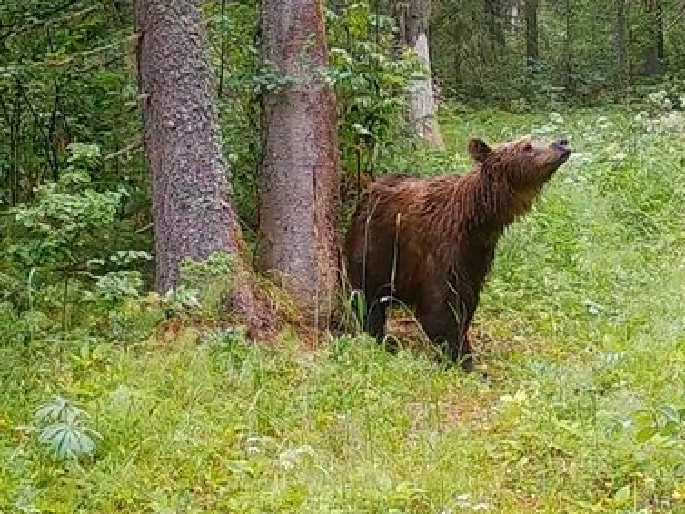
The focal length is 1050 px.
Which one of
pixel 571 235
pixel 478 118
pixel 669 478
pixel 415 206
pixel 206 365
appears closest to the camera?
pixel 669 478

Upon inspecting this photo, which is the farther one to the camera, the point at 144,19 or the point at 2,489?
the point at 144,19

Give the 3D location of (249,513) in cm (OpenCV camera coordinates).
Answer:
(-37, 102, 422)

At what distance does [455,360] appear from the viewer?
6431 mm

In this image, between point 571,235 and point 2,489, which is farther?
point 571,235

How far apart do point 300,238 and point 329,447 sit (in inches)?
86.2

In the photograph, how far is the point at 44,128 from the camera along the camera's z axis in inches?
326

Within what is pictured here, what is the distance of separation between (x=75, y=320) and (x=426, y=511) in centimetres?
300

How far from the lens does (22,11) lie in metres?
7.75

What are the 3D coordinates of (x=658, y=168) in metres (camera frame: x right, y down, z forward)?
(2.93, -0.83, 9.77)

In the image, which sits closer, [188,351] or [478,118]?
[188,351]

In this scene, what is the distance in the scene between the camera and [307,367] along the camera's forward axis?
19.6ft

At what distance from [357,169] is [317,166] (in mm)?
1449

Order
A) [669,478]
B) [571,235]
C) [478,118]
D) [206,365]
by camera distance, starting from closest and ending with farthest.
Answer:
[669,478]
[206,365]
[571,235]
[478,118]

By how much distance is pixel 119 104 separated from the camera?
8.51m

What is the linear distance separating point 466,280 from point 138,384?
2276 millimetres

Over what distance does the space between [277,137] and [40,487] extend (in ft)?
10.4

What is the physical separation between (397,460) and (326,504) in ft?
1.85

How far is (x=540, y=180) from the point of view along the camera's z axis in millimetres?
6496

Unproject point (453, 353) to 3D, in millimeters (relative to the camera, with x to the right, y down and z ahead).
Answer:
(674, 585, 6452)

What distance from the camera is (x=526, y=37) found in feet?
97.1

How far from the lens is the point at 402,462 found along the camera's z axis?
4657mm

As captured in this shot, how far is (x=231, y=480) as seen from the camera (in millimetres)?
4553
